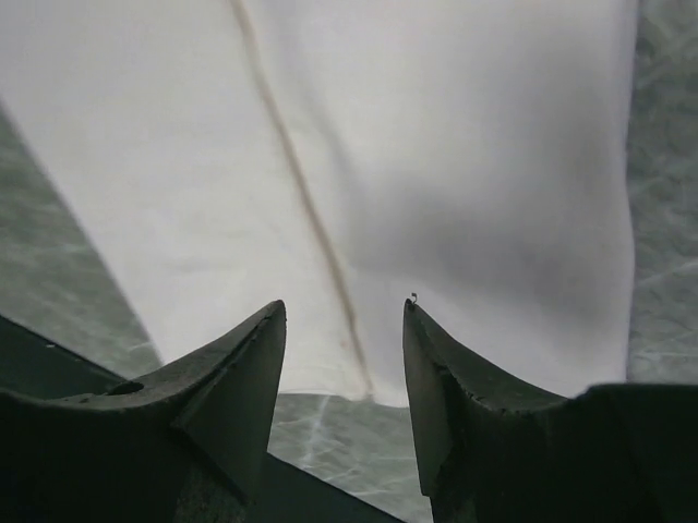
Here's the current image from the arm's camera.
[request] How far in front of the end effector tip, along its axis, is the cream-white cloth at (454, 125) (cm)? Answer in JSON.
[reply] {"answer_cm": 5.5}
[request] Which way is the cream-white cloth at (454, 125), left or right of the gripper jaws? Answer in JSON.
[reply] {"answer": "right"}
